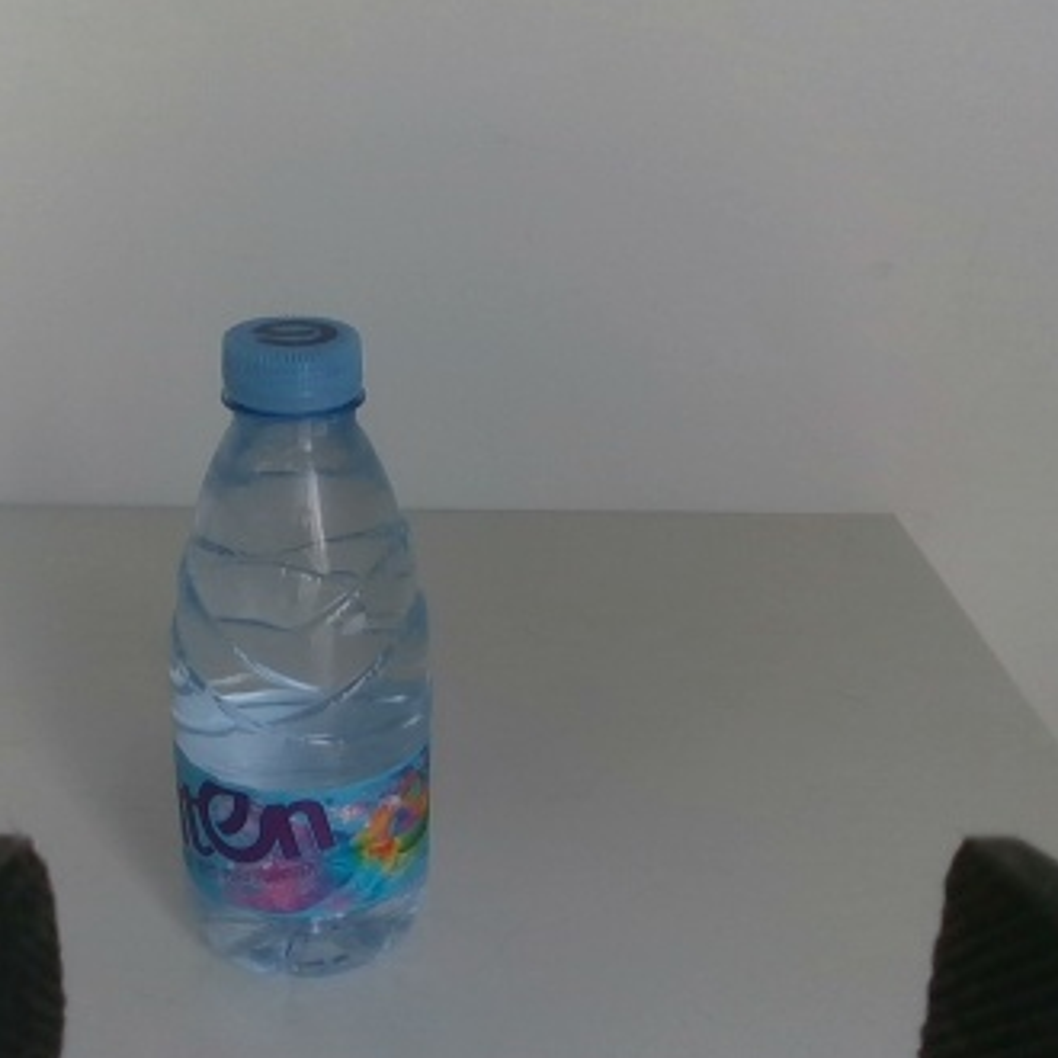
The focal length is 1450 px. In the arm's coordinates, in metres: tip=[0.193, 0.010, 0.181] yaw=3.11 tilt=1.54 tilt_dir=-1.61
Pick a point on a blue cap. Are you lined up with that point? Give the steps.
Blue cap: at (286, 354)
Spot straight below the gripper: below the image
Error right in the image: about -0.038 m
Error up in the image: about 0.215 m
Image right, in the arm's axes = (cos(yaw), sin(yaw)) = (cos(3.11), sin(3.11)) = (-1.000, 0.032)
Image up, in the arm's axes = (-sin(yaw), cos(yaw)) = (-0.032, -1.000)
Move = error right * image right + error up * image up = -0.038 * (-1.000, 0.032) + 0.215 * (-0.032, -1.000) = (0.031, -0.216) m
Target = tip + move = (0.193, 0.010) + (0.031, -0.216) = (0.224, -0.206) m
Length of the move = sqrt(0.031^2 + (-0.216)^2) = 0.218 m
Lined up (within 0.02 m)? 0.218 >= 0.02, so no
